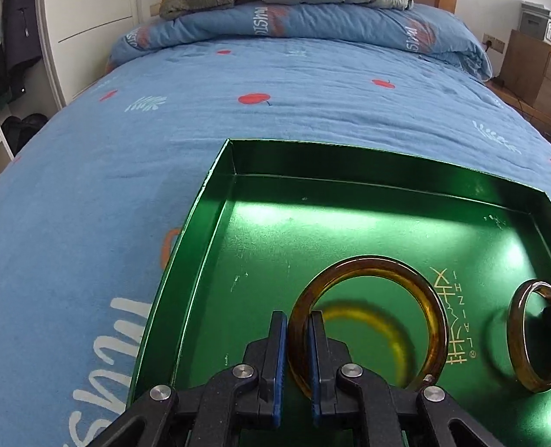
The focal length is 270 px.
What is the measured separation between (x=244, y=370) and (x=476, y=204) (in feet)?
0.747

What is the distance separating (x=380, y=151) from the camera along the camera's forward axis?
17.9 cm

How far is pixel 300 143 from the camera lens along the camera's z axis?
18.6 centimetres

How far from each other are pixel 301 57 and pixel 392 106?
12.70 inches

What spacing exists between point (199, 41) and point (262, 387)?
1087mm

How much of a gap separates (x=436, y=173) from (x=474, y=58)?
107.1 cm

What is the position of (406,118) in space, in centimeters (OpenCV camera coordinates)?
(17.1, -14.6, 30.8)

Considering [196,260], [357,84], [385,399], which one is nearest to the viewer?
[385,399]

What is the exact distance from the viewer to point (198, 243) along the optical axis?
0.147m

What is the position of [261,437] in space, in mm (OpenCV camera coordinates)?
(-8, 92, 89)

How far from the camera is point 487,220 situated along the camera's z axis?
0.175m

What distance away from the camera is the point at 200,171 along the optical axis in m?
0.219

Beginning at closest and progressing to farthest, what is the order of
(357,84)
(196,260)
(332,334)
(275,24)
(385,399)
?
(385,399) < (332,334) < (196,260) < (357,84) < (275,24)

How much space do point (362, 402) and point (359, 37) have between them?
1.028 m

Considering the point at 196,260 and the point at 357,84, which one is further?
the point at 357,84

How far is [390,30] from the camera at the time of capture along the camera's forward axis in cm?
71.5

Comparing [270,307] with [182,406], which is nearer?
[182,406]

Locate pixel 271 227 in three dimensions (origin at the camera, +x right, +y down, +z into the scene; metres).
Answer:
(-0.003, 0.003, 0.174)

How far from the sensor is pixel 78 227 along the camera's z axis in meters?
0.186

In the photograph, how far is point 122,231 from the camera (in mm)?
178

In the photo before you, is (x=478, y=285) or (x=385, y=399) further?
(x=478, y=285)

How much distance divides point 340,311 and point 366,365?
0.032 metres

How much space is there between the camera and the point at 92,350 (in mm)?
117
